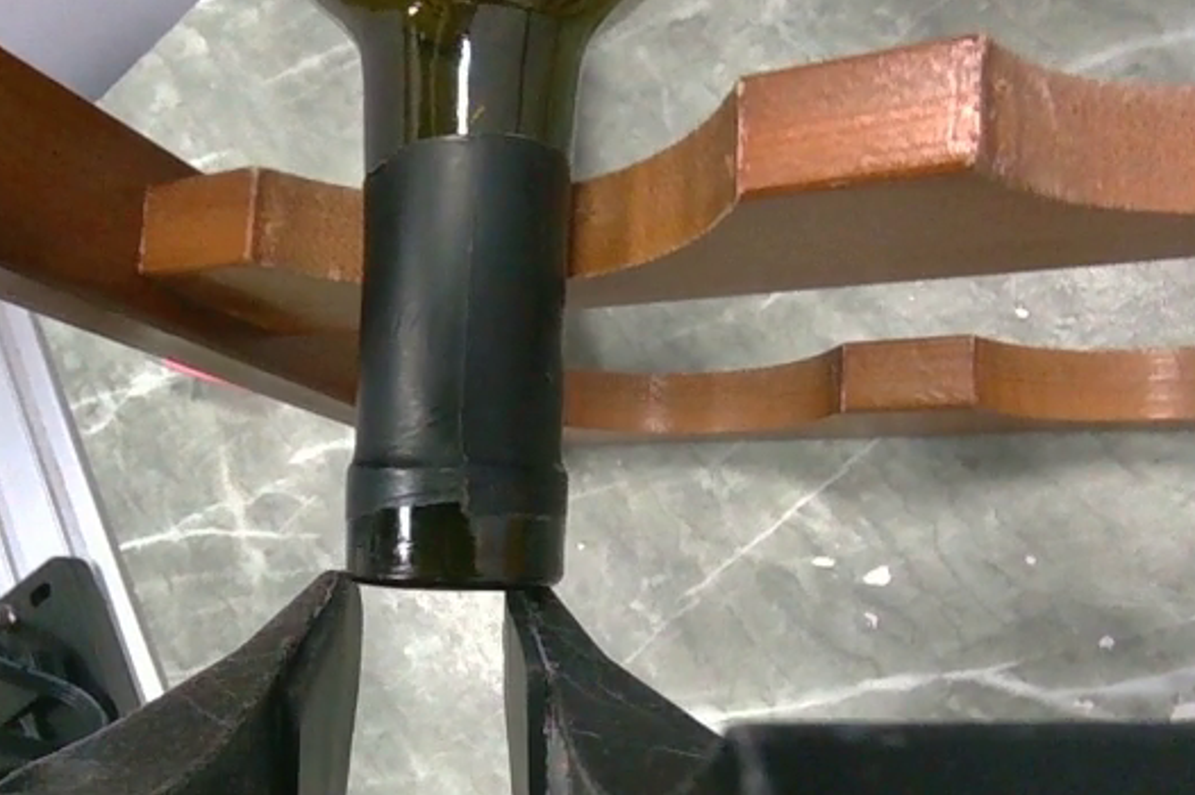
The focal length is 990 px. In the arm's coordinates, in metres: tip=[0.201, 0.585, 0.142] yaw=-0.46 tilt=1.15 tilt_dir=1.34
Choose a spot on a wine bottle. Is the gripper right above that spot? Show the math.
Wine bottle: at (469, 14)
Spot straight below the gripper: (665, 643)
Error right in the picture ≈ 0.023 m, after correcting for the viewing angle (in raw pixels, the point is left of the landing spot)
Error up in the picture ≈ 0.071 m
Picture right, in the arm's axes = (cos(yaw), sin(yaw)) = (cos(-0.46), sin(-0.46)) = (0.896, -0.444)
Picture up, in the arm's axes = (-sin(yaw), cos(yaw)) = (0.444, 0.896)
Move = error right × picture right + error up × picture up = 0.023 × (0.896, -0.444) + 0.071 × (0.444, 0.896) = (0.052, 0.053) m
Goal = tip + move = (0.201, 0.585) + (0.052, 0.053) = (0.253, 0.638) m
Length of the move = √(0.052² + 0.053²) = 0.074 m
Lined up (within 0.02 m)? 0.074 ≥ 0.02, so no
